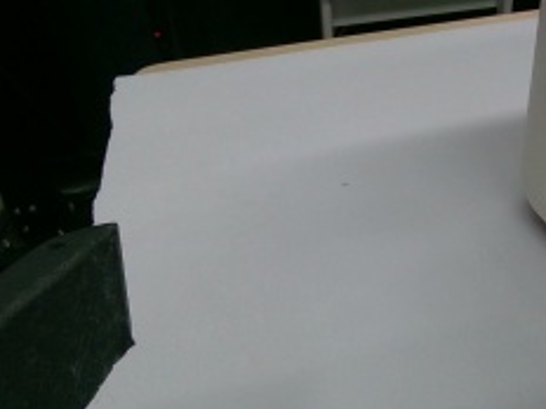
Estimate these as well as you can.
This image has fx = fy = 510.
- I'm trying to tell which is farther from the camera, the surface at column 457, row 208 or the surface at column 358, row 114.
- Probably the surface at column 358, row 114.
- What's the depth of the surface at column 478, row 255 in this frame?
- Maybe 20.0 cm.
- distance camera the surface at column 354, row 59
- The surface at column 354, row 59 sits about 40.2 cm away.
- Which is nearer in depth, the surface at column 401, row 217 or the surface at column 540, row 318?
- The surface at column 540, row 318 sits closer.
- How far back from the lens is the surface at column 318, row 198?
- The surface at column 318, row 198 sits about 25.1 cm away.
